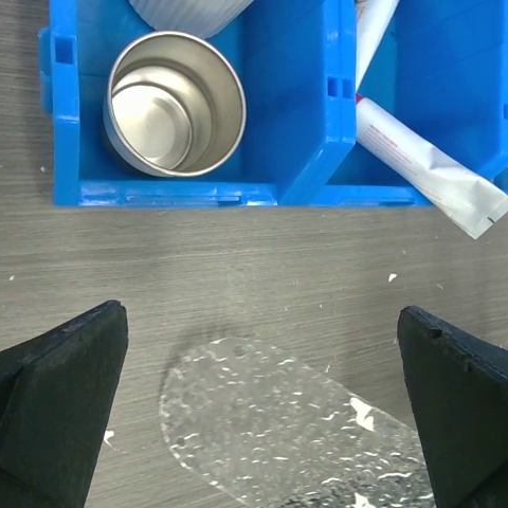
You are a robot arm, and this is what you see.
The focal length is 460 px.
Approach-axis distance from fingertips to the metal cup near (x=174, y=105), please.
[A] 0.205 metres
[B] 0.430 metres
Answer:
A
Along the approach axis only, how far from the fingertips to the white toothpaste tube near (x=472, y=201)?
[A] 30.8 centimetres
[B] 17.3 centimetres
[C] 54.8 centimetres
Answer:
B
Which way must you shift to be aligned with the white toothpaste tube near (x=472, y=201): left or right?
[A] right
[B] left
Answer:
A
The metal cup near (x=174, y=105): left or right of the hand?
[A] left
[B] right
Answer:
A
